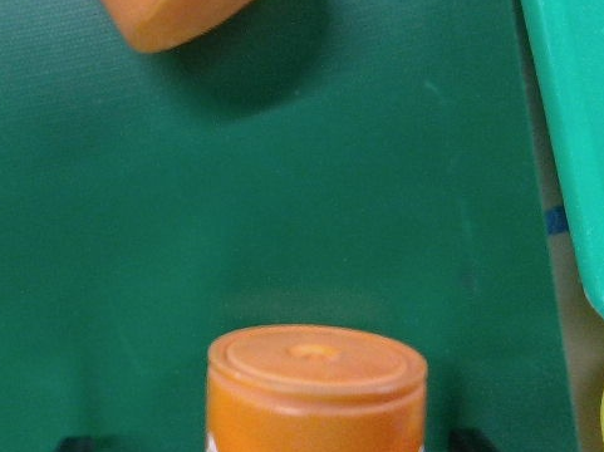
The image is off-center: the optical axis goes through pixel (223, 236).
Please provide the x, y, z coordinates, in cm, of the orange cylinder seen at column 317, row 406 in a frame centered at the closed fingertips of the gripper and aligned with the camera (x forward, y left, z up). Answer: [-5.5, -0.5, 2.7]
